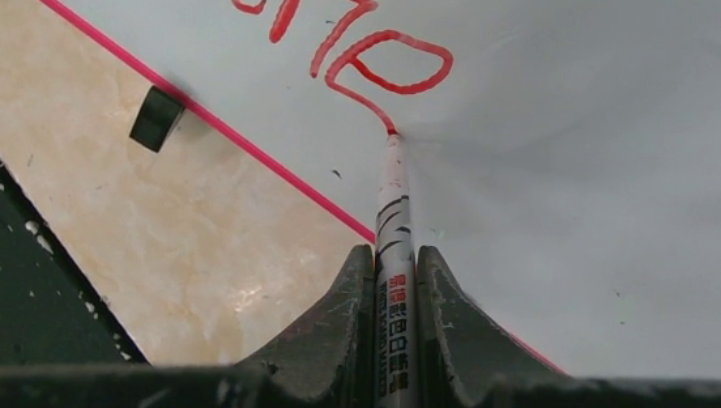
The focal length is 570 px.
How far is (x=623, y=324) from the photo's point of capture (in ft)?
0.67

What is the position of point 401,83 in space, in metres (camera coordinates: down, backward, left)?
(-0.037, -0.171, -0.013)

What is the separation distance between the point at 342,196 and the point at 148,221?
10.4 cm

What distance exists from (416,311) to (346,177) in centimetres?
11.8

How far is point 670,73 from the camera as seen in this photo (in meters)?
0.13

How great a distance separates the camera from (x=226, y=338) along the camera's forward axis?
0.959 ft

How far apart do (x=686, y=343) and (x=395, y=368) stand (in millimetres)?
153

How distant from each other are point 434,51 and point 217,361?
20.7cm

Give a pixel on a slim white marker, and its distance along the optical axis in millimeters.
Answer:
[393,213], 149 millimeters

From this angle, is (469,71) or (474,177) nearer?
(469,71)

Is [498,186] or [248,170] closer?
[498,186]

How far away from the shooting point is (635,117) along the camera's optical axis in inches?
5.49

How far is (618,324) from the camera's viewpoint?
206 mm

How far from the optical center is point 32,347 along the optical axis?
0.29 m

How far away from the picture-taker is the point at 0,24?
255 millimetres

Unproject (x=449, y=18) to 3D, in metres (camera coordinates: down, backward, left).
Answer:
(-0.049, -0.146, -0.024)

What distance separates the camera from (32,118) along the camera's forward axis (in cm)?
26.6

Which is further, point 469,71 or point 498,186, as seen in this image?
point 498,186
